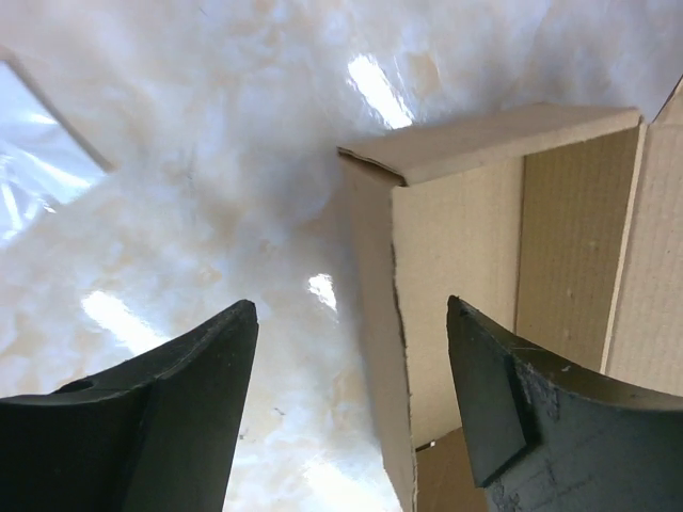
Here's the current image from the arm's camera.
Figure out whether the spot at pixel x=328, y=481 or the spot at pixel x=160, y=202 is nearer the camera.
the spot at pixel x=160, y=202
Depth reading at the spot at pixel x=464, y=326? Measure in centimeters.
roughly 12 centimeters
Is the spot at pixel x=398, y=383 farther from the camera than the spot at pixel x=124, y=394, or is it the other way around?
the spot at pixel x=398, y=383
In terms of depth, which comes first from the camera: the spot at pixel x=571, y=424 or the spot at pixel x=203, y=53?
the spot at pixel x=571, y=424
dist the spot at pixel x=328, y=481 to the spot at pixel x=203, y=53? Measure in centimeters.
roughly 23 centimeters
